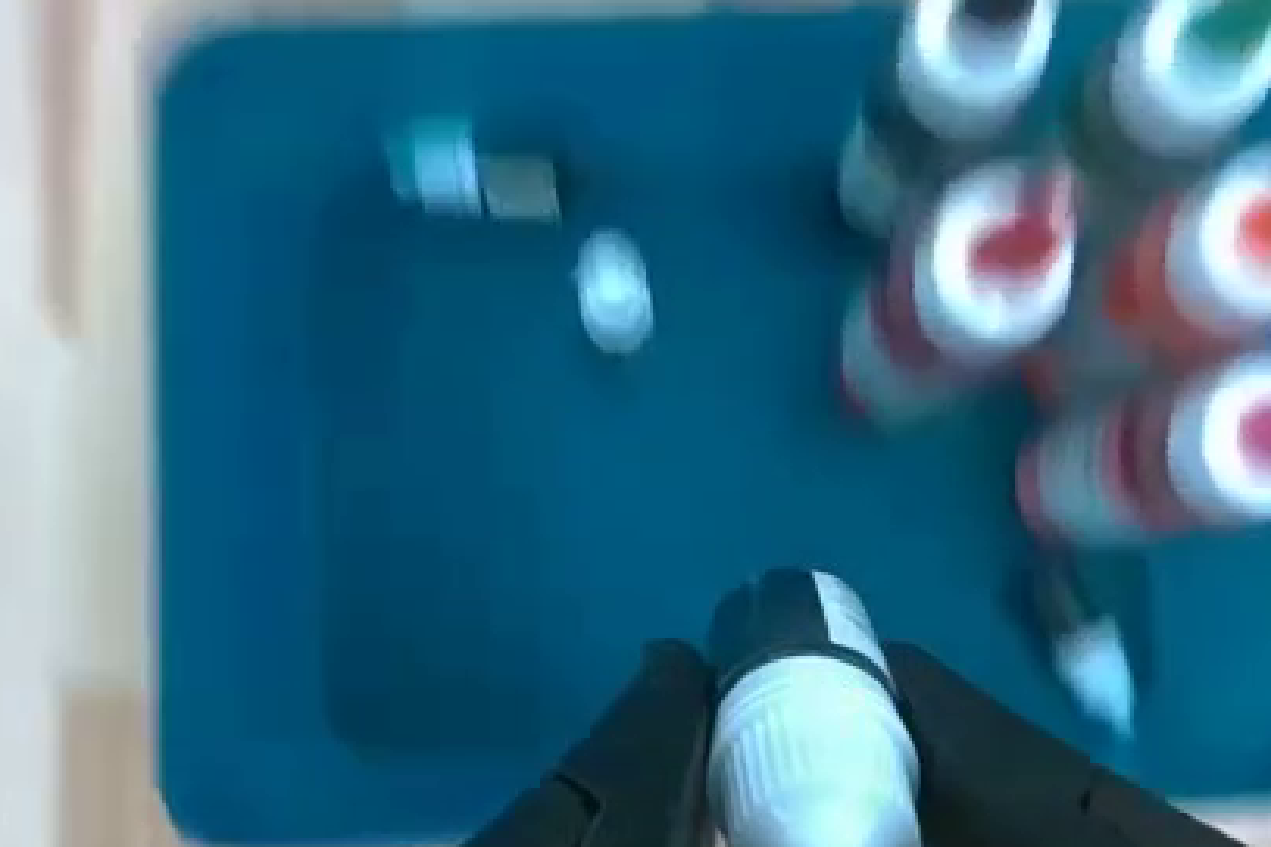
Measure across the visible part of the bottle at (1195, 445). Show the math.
True size ≈ 2.9 cm
Endpoints: (1185, 380), (1209, 525)
Size in pixels = √((1209 − 1185)² + (525 − 380)²) = 147 px
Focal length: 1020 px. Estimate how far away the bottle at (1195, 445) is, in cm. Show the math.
Depth = focal length × true size / size in pixels = 1020 × 2.9 / 147 = 20.1 cm
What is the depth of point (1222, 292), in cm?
19.3
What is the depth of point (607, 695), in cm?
28.1
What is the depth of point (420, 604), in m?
0.28
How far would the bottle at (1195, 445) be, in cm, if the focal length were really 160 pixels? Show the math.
Depth = focal length × true size / size in pixels = 160 × 2.9 / 147 = 3.2 cm
